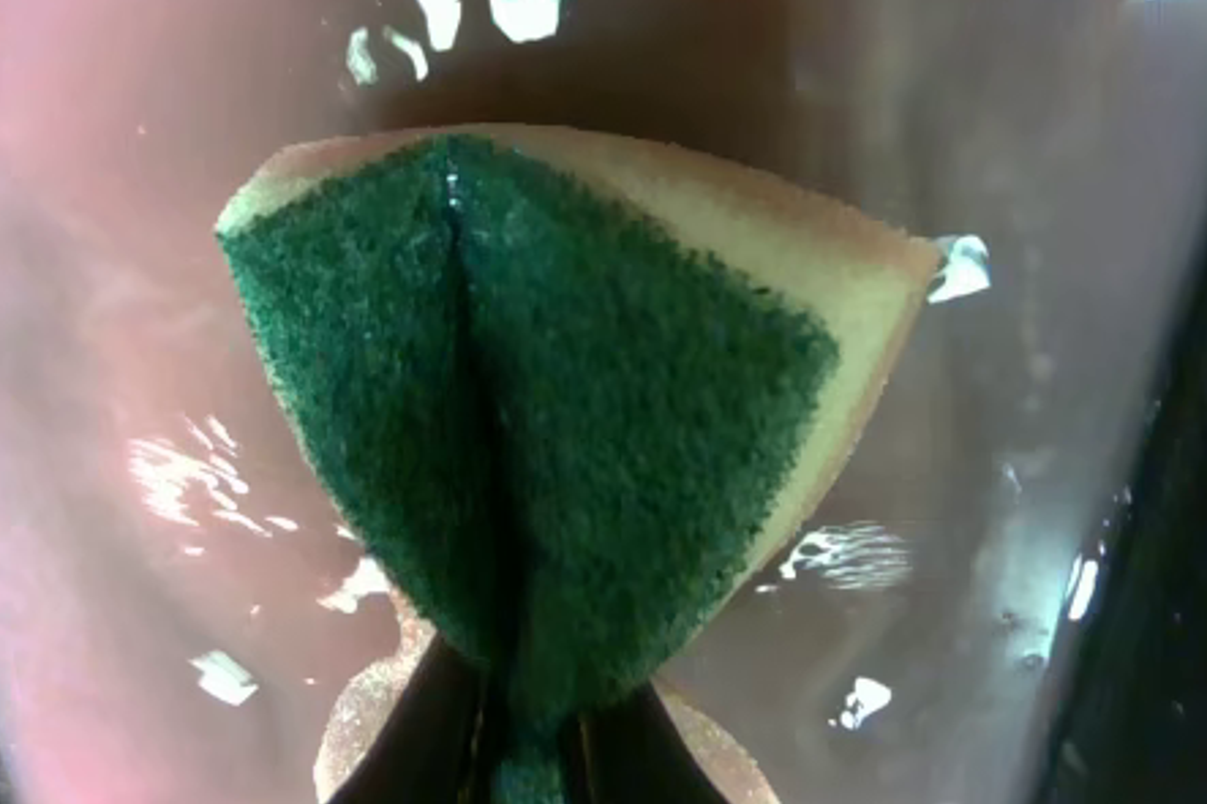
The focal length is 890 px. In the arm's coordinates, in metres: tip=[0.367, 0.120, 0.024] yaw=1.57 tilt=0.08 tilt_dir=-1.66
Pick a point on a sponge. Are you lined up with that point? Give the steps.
Sponge: at (578, 322)
Spot straight below the gripper: (543, 492)
Error right in the image: about 0.005 m
Error up in the image: about 0.043 m
Image right, in the arm's axes = (cos(yaw), sin(yaw)) = (cos(1.57), sin(1.57)) = (0.001, 1.000)
Image up, in the arm's axes = (-sin(yaw), cos(yaw)) = (-1.000, 0.001)
Move = error right * image right + error up * image up = 0.005 * (0.001, 1.000) + 0.043 * (-1.000, 0.001) = (-0.043, 0.005) m
Goal = tip + move = (0.367, 0.120) + (-0.043, 0.005) = (0.324, 0.125) m
Distance to move = sqrt((-0.043)^2 + 0.005^2) = 0.043 m
Lined up (within 0.02 m)? 0.043 >= 0.02, so no
